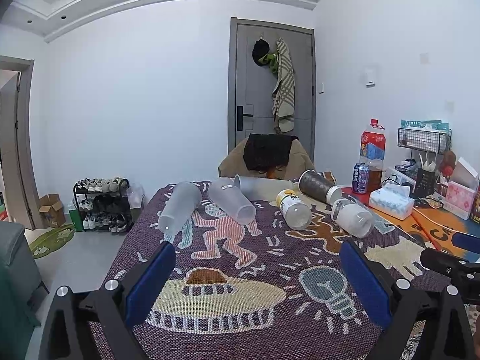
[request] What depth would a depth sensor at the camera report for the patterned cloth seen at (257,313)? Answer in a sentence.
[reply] In camera coordinates, the patterned cloth seen at (257,313) has a depth of 24.7cm.
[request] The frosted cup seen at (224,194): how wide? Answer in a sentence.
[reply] Measured across, the frosted cup seen at (224,194) comes to 6.7cm.
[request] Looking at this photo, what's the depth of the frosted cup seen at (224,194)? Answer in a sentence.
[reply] The frosted cup seen at (224,194) is at a depth of 54.1cm.
